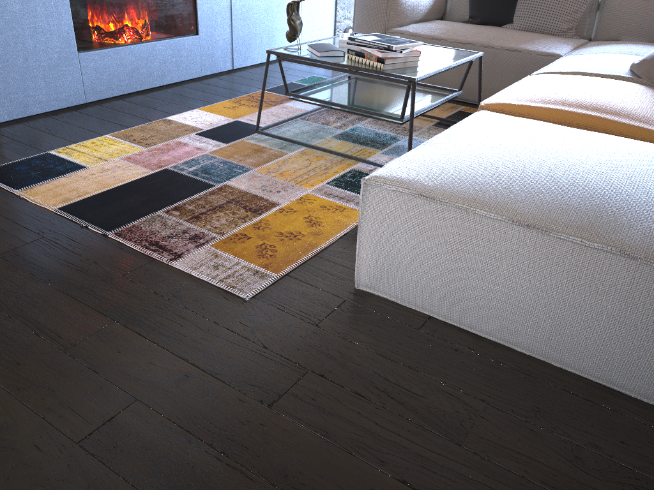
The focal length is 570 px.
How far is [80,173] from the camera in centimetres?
227

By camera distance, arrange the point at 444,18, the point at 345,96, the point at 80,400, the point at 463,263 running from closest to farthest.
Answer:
the point at 80,400, the point at 463,263, the point at 345,96, the point at 444,18

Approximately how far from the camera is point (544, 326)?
134 centimetres

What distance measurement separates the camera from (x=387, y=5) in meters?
3.58

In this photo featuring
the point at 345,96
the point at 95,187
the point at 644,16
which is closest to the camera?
the point at 95,187

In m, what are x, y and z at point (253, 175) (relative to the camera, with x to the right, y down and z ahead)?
(-0.30, -0.30, 2.33)

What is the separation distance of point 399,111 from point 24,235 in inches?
63.8

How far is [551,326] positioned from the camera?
52.4 inches

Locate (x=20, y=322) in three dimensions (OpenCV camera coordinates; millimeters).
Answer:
(-780, 188, 1443)

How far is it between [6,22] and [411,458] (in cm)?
266

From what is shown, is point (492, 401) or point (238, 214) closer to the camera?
point (492, 401)

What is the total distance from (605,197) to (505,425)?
0.59 m

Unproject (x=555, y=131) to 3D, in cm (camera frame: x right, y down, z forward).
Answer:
(71, -37, 177)

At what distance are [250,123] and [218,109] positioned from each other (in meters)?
0.30

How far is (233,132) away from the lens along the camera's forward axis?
2.80m

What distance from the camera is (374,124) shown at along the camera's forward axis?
3.02 meters

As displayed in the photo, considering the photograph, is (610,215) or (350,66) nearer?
(610,215)

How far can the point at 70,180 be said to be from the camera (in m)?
2.20

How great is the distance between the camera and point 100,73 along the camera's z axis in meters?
3.11

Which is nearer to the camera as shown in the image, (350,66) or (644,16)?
(350,66)

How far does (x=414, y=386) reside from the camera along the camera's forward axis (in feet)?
4.29

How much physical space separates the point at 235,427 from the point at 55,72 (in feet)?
8.02

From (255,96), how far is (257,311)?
7.10ft
